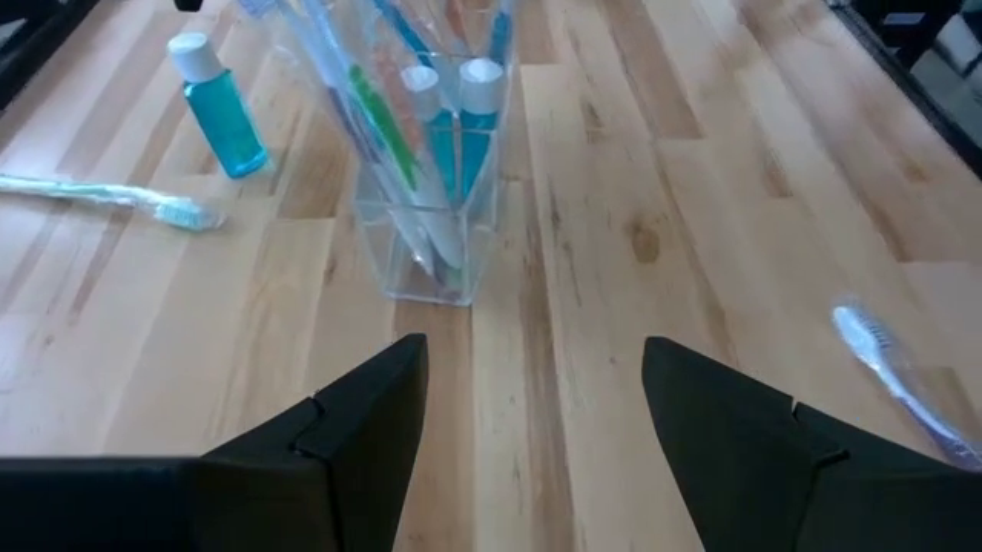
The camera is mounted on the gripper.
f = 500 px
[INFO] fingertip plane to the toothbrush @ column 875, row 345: 0.141 m
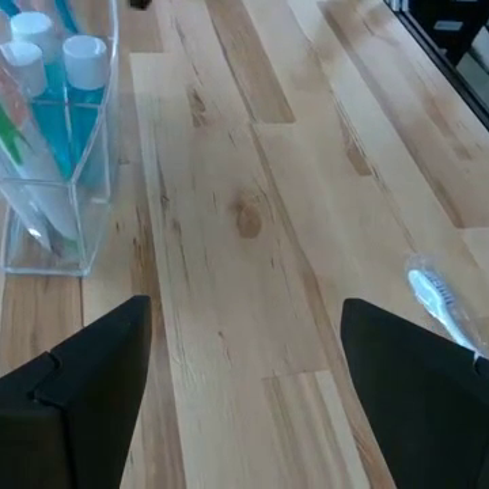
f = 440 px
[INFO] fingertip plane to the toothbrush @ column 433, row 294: 0.154 m
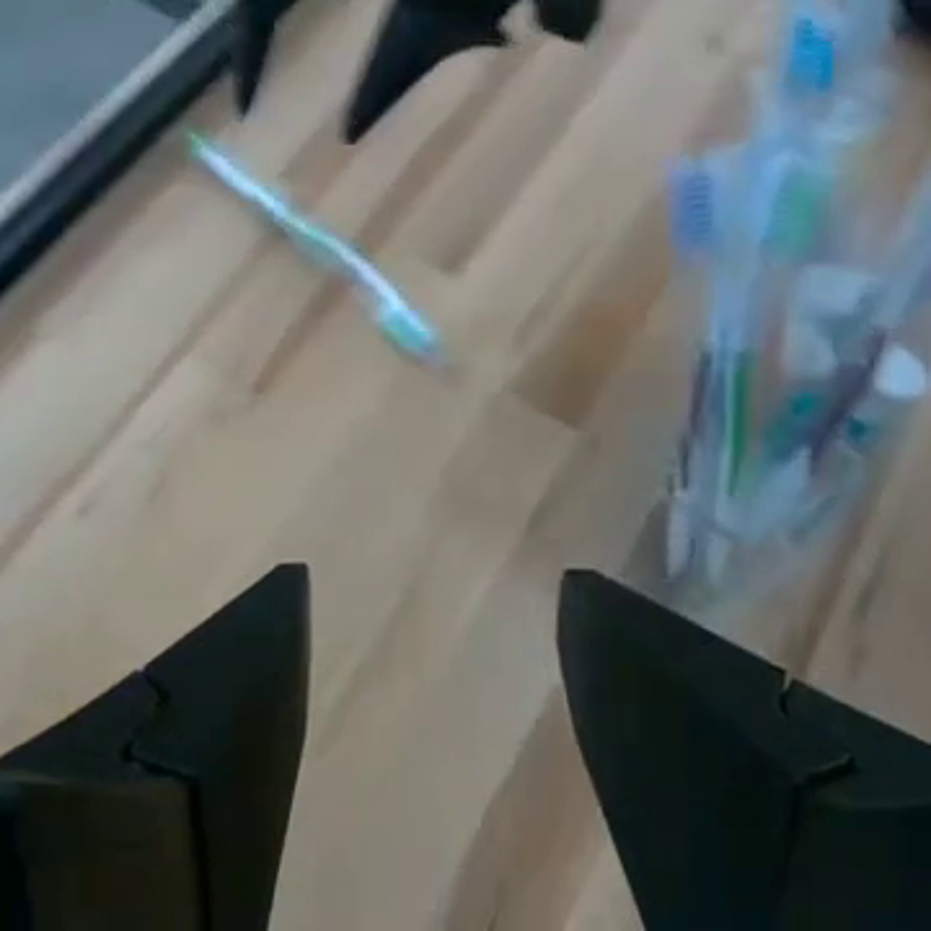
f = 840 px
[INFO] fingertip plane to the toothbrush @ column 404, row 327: 0.307 m
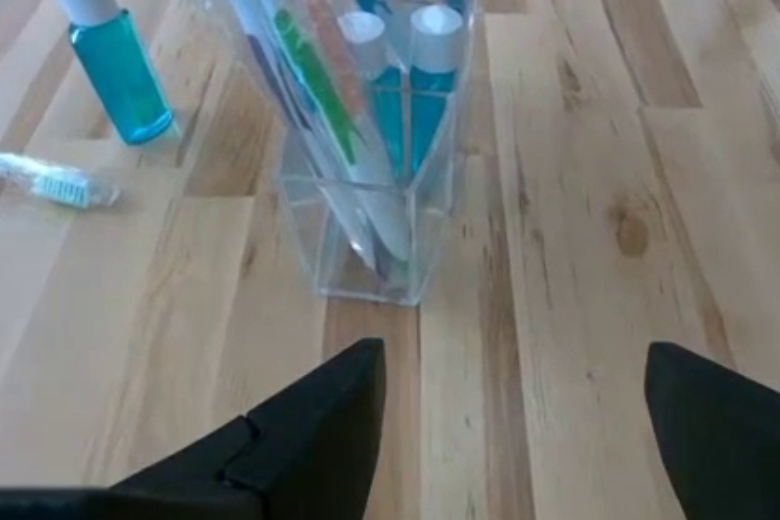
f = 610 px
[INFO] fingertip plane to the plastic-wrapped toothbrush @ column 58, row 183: 0.205 m
